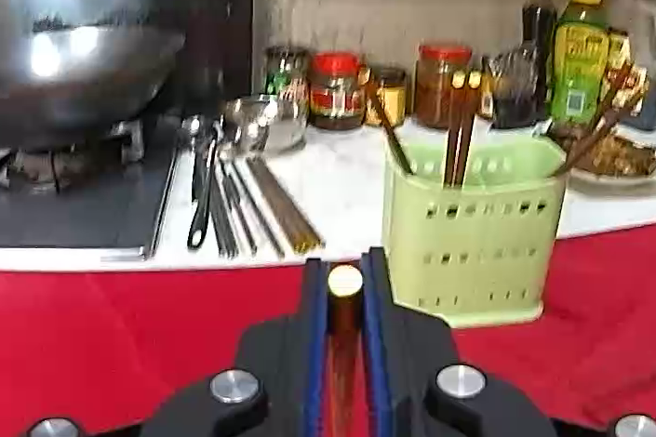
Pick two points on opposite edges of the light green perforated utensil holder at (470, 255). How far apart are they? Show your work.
Physical size ~ 13.7 cm
Opposite edges: (382, 239), (557, 227)
Size in the image = sqrt((557 - 382)**2 + (239 - 227)**2) = 175 px
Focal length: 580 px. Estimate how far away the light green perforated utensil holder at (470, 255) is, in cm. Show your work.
Depth = focal length * physical size / size in the image = 580 * 13.7 / 175 = 45.4 cm
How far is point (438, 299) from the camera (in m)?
0.438
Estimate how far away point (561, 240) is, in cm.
56.9
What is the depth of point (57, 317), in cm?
42.3
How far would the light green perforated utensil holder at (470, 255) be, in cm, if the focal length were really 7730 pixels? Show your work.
Depth = focal length * physical size / size in the image = 7730 * 13.7 / 175 = 605.1 cm
